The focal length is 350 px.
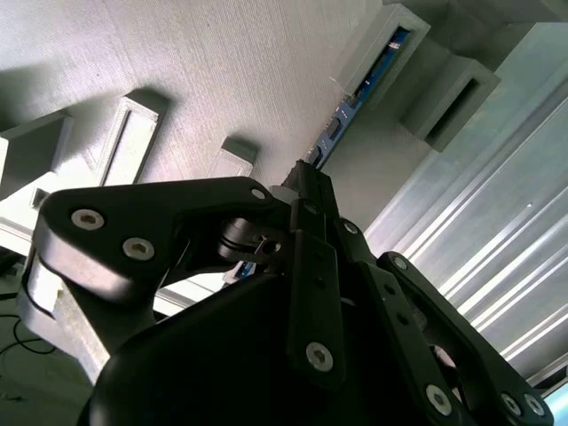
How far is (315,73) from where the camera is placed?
15.5 cm

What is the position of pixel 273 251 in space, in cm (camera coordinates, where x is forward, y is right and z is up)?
(10.9, -0.3, -1.3)

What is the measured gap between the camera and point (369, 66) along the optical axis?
0.434ft

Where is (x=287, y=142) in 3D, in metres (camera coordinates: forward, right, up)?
(0.171, 0.002, 0.033)

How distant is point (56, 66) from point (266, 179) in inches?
4.24

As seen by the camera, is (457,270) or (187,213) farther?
(457,270)

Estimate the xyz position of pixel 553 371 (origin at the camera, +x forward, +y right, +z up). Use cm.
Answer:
(25.3, 19.7, -11.7)

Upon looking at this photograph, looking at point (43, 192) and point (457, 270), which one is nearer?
point (43, 192)

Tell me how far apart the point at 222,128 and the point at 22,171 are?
0.090 m

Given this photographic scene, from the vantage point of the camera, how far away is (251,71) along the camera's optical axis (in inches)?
6.10

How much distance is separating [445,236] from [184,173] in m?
0.150

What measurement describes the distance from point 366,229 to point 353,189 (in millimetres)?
26

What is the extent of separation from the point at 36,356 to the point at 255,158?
1.608m

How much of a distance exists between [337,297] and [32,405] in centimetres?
194.6

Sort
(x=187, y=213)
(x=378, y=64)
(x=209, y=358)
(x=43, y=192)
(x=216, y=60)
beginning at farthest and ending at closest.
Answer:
(x=43, y=192) → (x=216, y=60) → (x=378, y=64) → (x=187, y=213) → (x=209, y=358)

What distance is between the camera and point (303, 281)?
84 millimetres

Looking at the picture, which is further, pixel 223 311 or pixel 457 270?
pixel 457 270

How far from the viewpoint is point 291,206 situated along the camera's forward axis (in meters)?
0.124

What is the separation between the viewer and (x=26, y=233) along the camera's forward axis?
0.685 ft

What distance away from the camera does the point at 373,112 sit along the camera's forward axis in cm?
16.4

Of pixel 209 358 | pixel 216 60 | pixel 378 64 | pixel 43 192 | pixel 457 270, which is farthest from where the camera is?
pixel 457 270

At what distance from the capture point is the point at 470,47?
150 millimetres

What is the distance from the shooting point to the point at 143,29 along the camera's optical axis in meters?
0.147
